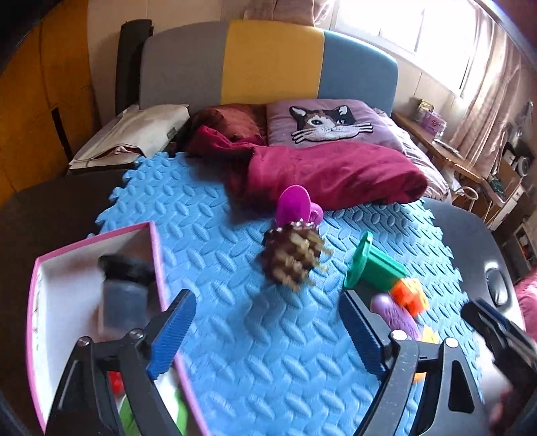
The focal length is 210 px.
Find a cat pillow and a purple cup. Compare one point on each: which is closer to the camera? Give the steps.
Cat pillow: at (328, 124), depth: about 54.8 cm
Purple cup: at (295, 205), depth: about 21.8 cm
Compare the depths: 21.8 < 54.8
Closer: purple cup
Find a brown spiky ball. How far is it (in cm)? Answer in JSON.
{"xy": [291, 258], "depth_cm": 16.5}
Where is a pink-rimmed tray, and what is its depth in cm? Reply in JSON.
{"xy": [157, 255], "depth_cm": 16.6}
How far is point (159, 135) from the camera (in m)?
0.437
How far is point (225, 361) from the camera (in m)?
0.147
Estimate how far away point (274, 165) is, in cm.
25.8
